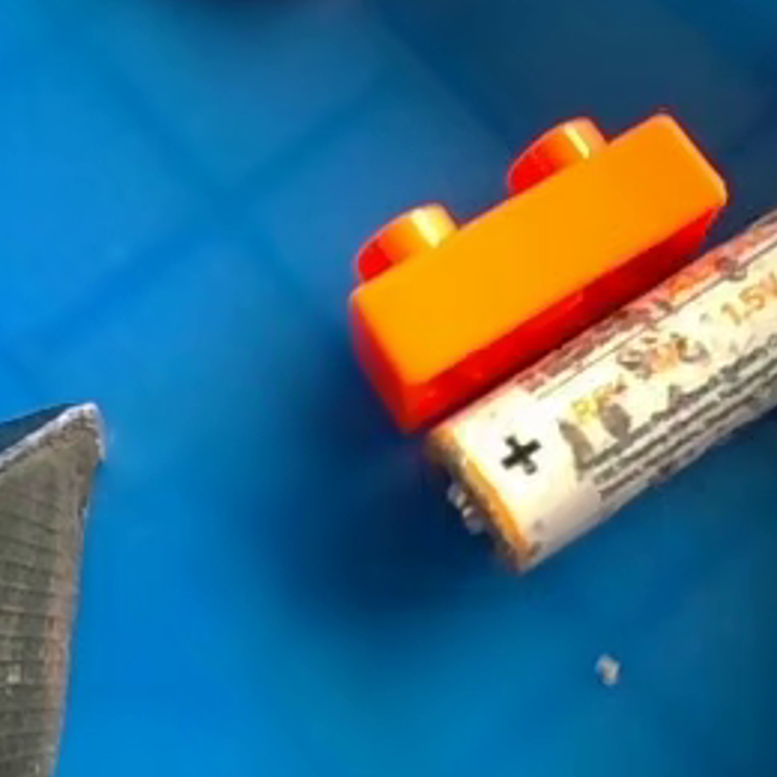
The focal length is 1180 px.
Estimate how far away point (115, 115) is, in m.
0.12
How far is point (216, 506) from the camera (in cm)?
10.5
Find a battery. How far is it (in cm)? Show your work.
Pixel: (700, 357)
Opposite edges: (662, 285), (749, 421)
Span in the image = √((749 − 662)² + (421 − 285)²) = 161 px
Real span ≈ 1.4 cm
Depth = focal length × real span / span in the image = 1180 × 1.4 / 161 = 10.3 cm
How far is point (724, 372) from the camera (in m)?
0.10
